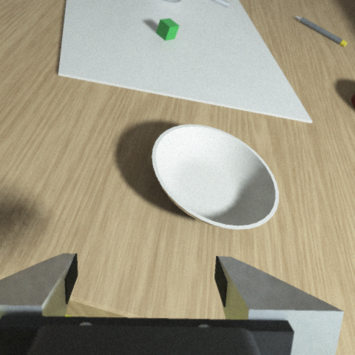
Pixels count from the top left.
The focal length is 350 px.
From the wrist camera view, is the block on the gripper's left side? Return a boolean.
false
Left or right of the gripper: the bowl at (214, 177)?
Right, as far as I can tell.
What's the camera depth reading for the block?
436 mm.
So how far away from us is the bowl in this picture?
Its depth is about 303 mm.
